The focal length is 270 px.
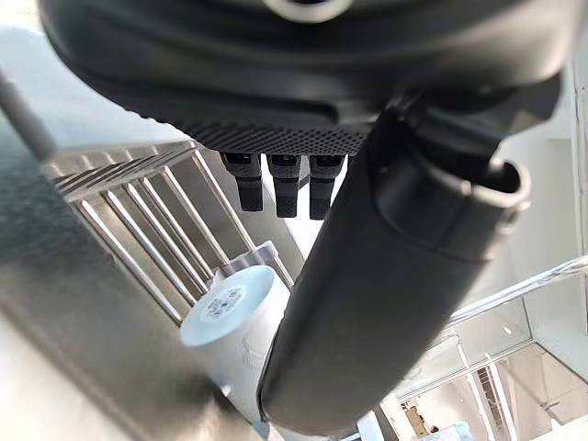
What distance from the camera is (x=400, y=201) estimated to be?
50 millimetres

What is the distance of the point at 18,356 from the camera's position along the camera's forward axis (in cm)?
6.9

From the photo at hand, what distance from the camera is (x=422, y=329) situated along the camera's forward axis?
61 mm

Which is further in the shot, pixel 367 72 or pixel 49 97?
pixel 49 97

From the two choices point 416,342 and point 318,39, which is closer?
point 318,39

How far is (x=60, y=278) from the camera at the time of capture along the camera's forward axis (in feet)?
0.297

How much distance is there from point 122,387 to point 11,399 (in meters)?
0.037

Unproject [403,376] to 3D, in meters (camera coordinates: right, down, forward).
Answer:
(0.026, 0.038, 0.071)

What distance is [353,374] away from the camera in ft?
0.235

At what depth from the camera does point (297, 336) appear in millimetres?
71

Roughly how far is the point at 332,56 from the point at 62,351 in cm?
10.7

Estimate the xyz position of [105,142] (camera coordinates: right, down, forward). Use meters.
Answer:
(-0.095, -0.042, 0.130)

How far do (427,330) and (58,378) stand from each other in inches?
4.00

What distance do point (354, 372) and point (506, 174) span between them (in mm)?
58

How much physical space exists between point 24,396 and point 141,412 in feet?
0.145

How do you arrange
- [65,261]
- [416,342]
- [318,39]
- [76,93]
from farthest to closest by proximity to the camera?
1. [76,93]
2. [65,261]
3. [416,342]
4. [318,39]

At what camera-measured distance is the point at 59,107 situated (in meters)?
0.111

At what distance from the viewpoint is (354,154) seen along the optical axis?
0.266 ft

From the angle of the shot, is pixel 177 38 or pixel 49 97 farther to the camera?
pixel 49 97

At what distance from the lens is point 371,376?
0.071 meters

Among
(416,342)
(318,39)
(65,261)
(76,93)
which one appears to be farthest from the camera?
(76,93)

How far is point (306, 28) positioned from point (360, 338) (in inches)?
2.44

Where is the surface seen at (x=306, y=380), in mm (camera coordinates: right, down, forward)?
(0, 43, 77)
